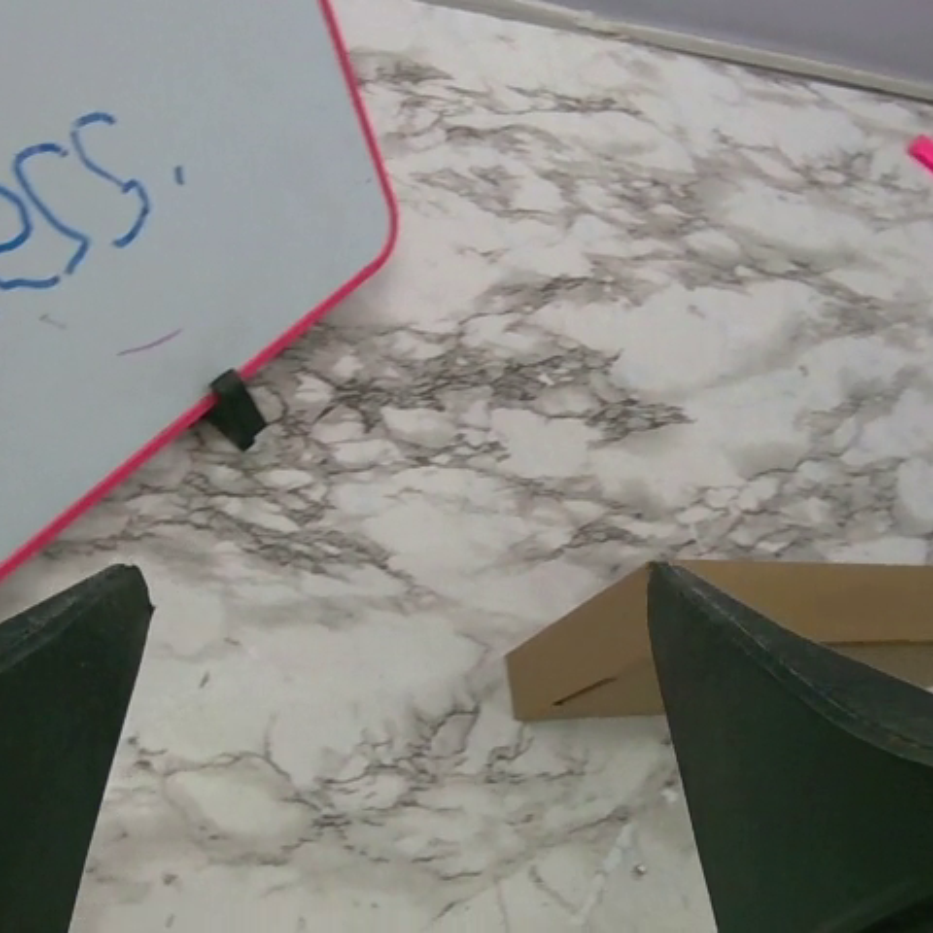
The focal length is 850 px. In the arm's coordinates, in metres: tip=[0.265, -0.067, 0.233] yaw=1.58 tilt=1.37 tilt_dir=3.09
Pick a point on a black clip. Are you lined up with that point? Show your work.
Black clip: pixel (236, 416)
Going straight down, the gripper lands at: (261, 773)
Gap right in the picture ≈ -0.027 m
Gap up in the picture ≈ 0.145 m
Picture right, in the arm's axes = (cos(yaw), sin(yaw)) = (cos(1.58), sin(1.58)) = (-0.009, 1.000)
Picture up, in the arm's axes = (-sin(yaw), cos(yaw)) = (-1.000, -0.009)
Move = gap right × picture right + gap up × picture up = -0.027 × (-0.009, 1.000) + 0.145 × (-1.000, -0.009) = (-0.145, -0.028) m
Goal = tip + move = (0.265, -0.067) + (-0.145, -0.028) = (0.120, -0.095) m
Distance to move = √((-0.145)² + (-0.028)²) = 0.148 m
Lined up (within 0.02 m)? 0.148 ≥ 0.02, so no
